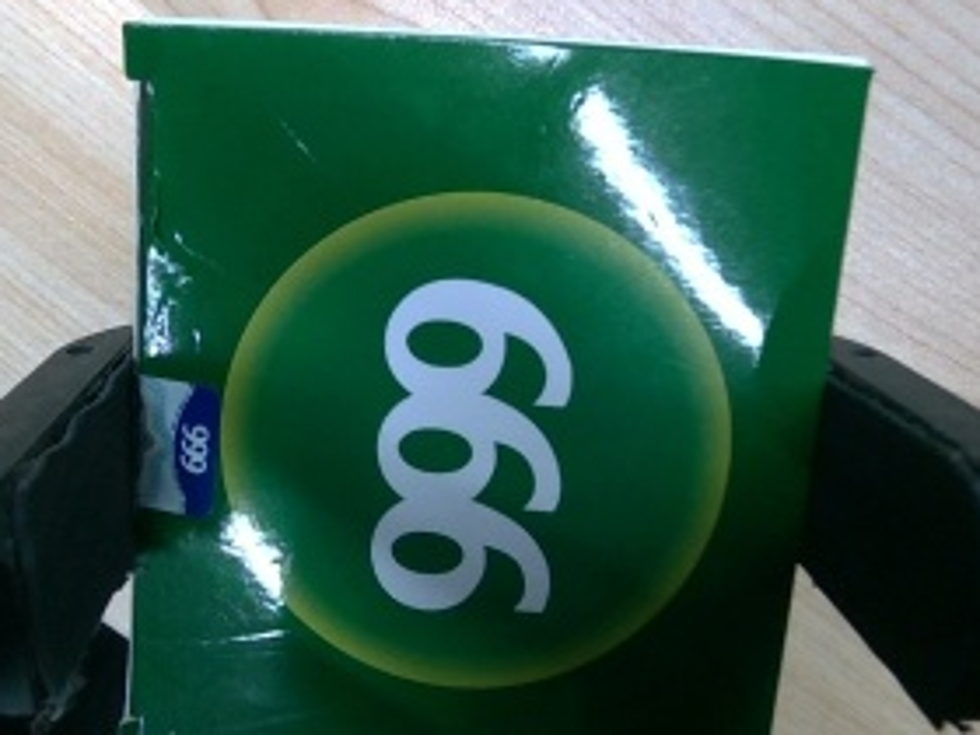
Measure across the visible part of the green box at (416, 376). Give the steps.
Physical size ≈ 6.7 cm
Edge pixels: (145, 376), (824, 376)
Size in the image = 824 − 145 = 679 px
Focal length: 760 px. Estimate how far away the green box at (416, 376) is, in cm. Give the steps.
Distance from the camera = focal length × physical size / size in the image = 760 × 6.7 / 679 = 7.5 cm
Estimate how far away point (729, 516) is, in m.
0.077
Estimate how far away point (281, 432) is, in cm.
7.7
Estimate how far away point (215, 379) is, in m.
0.077
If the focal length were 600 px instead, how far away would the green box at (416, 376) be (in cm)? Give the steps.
Distance from the camera = focal length × physical size / size in the image = 600 × 6.7 / 679 = 5.9 cm
